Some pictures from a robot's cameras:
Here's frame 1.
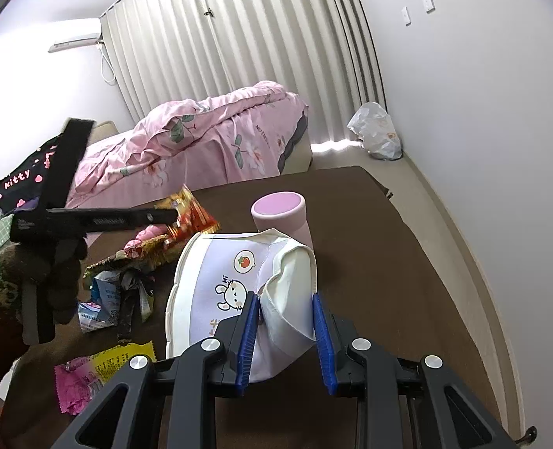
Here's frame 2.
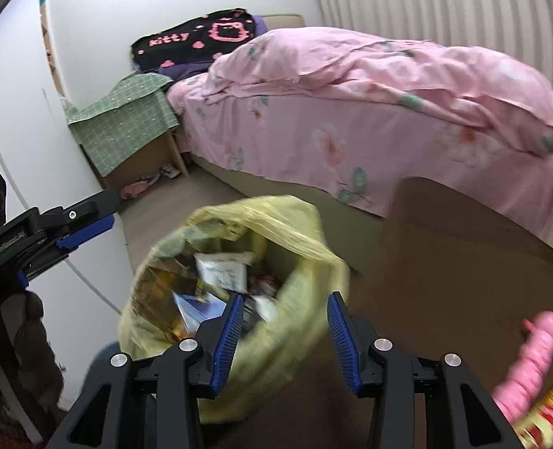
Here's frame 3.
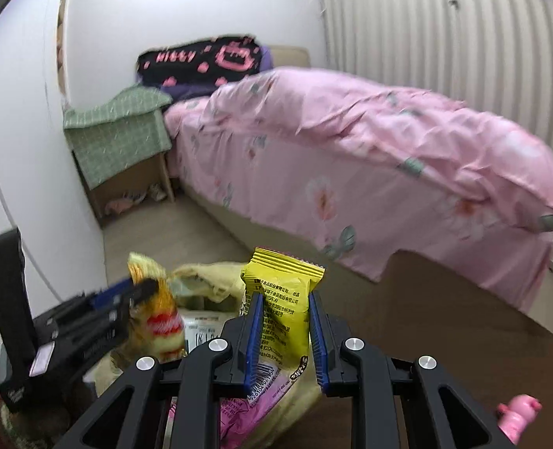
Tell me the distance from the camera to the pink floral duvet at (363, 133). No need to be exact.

43 centimeters

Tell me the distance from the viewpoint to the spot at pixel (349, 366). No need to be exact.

7 centimeters

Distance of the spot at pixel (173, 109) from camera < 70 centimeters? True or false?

False

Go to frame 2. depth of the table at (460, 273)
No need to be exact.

17 centimeters

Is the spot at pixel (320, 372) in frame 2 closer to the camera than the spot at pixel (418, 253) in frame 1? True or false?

True

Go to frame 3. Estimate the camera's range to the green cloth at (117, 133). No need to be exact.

112 centimeters

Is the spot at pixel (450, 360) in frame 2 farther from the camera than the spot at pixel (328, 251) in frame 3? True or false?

False

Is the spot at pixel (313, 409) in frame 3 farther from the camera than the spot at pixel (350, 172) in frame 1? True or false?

False

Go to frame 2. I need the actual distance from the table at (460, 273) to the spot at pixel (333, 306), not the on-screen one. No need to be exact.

16 centimeters

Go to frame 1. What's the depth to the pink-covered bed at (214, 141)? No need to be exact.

54 centimeters

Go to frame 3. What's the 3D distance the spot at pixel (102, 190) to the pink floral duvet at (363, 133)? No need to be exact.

177 centimeters

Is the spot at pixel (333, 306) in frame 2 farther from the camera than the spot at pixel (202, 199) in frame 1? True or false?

False

